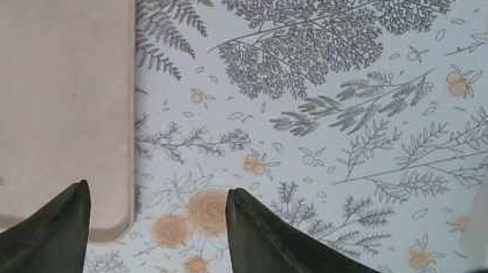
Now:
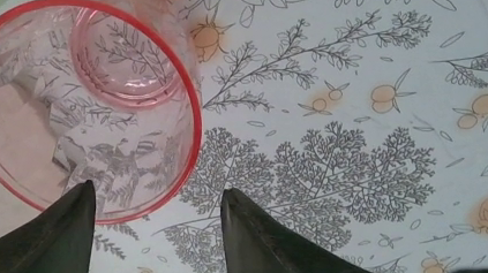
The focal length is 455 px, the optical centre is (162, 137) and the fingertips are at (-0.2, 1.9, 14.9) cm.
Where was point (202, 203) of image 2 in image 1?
[254, 16]
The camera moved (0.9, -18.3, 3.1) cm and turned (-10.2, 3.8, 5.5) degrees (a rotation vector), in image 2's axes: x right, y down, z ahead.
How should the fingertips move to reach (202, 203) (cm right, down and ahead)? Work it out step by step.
Same point in image 1: (254, 16)
Lens distortion: small
Without the rotation = (254, 16) rotated by (10.2, -3.8, -5.5) degrees = (211, -82)
Disparity in y = -82 - 203 = -285 px
Pixels from centre = -82 - 137 = -219 px
Depth = (focal length * move down - pixels from centre * move ahead) / disparity = (455 * (-18.3) - (-219) * 3.1) / (-285) = (-8326.5 - (-678.9)) / (-285) = -7647.6 / (-285) = 26.8 cm
Right of the camera = (x - centre x) * depth / focal length = (202 - 162) * 26.8 / 455 = 2.4 cm
Down from the camera = (y - centre y) * depth / focal length = (203 - 137) * 26.8 / 455 = 3.9 cm
Offset = (right, down, depth) - fingertips = (2.4, 3.9, 26.8) - (-0.2, 1.9, 14.9) = (2.6, 2.0, 11.9) cm
If I closed now, would that point be between the fingertips? no
